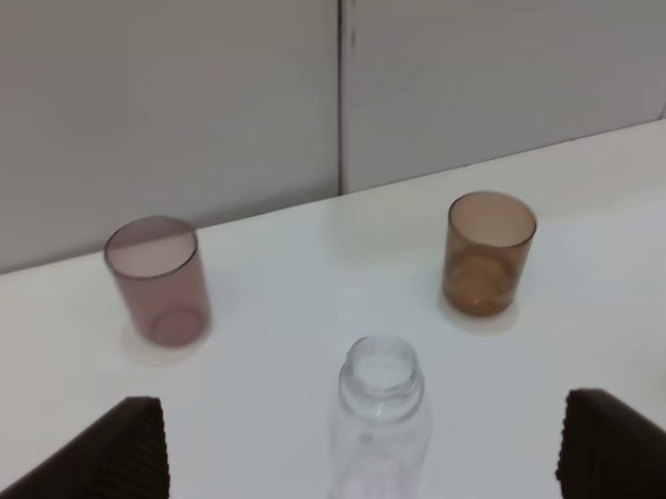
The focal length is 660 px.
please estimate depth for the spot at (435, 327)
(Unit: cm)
53.7 cm.

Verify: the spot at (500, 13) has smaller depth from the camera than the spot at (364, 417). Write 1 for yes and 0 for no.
0

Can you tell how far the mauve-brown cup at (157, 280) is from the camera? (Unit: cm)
47.0 cm.

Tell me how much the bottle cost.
Can't tell from the photo.

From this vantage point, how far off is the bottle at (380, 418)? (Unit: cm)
47.3 cm.

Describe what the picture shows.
Two translucent cups, one mauve and one brown, and a clear bottle stand on a white table in front of pale grey panels, with dark gripper fingers at the lower corners.

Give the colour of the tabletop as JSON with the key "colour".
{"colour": "white"}

